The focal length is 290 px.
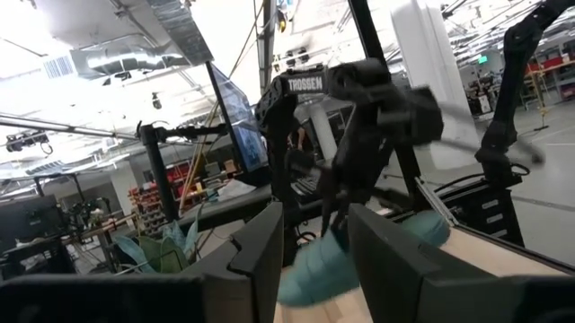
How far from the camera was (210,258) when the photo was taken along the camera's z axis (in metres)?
0.065

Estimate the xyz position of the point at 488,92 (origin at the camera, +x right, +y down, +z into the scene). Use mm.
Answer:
(3189, -1148, 4635)

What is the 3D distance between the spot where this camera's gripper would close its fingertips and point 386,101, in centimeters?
29.6

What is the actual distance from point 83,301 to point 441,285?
0.183 ft

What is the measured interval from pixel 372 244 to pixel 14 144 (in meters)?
5.288

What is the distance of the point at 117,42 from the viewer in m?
3.070

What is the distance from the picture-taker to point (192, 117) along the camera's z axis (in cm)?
456.4

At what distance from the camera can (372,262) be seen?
8.2cm

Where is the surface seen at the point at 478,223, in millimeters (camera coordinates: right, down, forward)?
(494, 157, 756)

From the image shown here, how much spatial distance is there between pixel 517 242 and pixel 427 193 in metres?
0.294

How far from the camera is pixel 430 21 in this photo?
3.107 meters

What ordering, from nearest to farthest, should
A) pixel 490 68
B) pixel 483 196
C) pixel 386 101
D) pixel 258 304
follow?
pixel 258 304 → pixel 386 101 → pixel 483 196 → pixel 490 68

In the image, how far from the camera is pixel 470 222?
756 mm

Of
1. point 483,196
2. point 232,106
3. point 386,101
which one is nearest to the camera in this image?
point 386,101

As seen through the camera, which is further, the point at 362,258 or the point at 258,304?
the point at 362,258

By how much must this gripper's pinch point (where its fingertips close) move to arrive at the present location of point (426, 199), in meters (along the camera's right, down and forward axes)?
(0.326, 0.068, 0.605)

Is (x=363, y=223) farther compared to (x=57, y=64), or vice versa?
(x=57, y=64)

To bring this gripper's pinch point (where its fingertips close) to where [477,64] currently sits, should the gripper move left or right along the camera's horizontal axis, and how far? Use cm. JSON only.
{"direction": "right", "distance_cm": 302.2}

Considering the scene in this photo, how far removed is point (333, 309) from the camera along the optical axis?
399 millimetres

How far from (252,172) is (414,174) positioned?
0.536m

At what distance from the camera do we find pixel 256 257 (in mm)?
65

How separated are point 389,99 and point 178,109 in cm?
461.6

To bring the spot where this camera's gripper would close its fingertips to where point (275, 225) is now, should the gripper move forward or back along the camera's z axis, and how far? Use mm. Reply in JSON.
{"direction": "back", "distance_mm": 25}

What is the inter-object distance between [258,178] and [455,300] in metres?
1.014

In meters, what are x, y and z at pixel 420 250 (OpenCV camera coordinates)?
(0.031, 0.020, 0.068)

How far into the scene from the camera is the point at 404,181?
2.504ft

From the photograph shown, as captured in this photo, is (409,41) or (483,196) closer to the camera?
(483,196)
